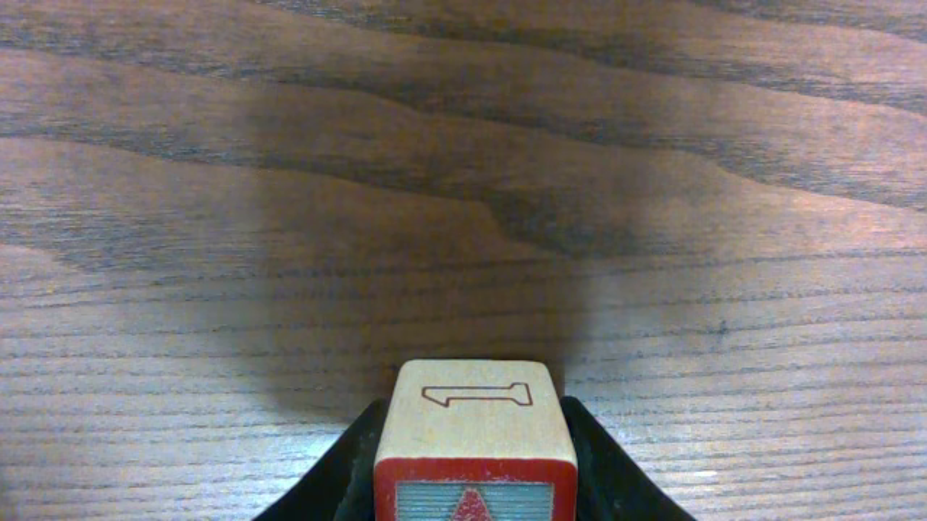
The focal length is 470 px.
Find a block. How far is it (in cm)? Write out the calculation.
Position in the image: (474, 463)
Edges: (381, 440), (569, 440)
Span in pixels = 569 - 381 = 188 px
Physical span ~ 2.8 cm
Depth = focal length * physical span / span in pixels = 470 * 2.8 / 188 = 7.0 cm
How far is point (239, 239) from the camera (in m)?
0.084
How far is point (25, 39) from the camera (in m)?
0.074
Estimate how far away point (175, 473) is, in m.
0.096
